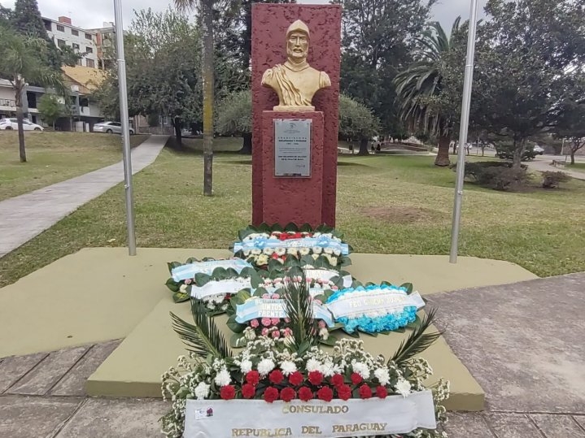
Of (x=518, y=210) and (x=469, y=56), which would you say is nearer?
(x=469, y=56)

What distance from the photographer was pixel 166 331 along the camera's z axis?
2.86 metres

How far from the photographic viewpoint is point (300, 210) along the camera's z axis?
4453 mm

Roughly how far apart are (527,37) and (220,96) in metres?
15.5

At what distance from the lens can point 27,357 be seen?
8.95 feet

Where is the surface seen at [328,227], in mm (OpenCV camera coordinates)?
(356, 89, 4411)

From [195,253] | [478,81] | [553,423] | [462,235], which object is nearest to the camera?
[553,423]

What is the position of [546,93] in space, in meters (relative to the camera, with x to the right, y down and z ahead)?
(7.60, -3.75, 13.29)

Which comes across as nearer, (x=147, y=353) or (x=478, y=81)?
(x=147, y=353)

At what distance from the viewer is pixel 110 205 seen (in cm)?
854

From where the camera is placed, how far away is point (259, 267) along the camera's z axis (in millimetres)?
3818

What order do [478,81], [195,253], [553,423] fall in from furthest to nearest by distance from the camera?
[478,81], [195,253], [553,423]

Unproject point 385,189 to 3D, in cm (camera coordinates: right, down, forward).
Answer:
(266, -84, 1271)

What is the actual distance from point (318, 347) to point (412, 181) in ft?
47.1

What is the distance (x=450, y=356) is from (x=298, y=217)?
7.26 feet

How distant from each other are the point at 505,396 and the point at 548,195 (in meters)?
12.5

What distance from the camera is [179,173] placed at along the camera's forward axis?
15.4 metres

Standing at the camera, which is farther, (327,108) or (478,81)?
(478,81)

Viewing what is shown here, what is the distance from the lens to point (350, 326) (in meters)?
2.80

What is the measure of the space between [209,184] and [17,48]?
10.5 m

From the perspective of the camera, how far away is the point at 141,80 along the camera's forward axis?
2377cm

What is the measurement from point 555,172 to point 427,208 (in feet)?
28.0

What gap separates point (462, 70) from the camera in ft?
48.1
